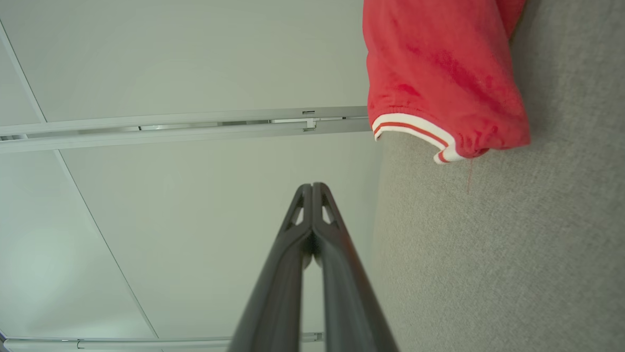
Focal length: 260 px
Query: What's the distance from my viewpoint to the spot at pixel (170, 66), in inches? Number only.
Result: 20.2
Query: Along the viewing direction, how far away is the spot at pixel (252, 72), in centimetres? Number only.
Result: 52.6
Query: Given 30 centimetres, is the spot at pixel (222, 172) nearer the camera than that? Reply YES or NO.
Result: NO
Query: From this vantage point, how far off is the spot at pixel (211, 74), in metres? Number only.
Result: 0.523
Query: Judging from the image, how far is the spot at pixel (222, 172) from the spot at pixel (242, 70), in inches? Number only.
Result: 9.8
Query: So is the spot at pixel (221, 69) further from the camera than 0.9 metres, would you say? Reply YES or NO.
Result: NO
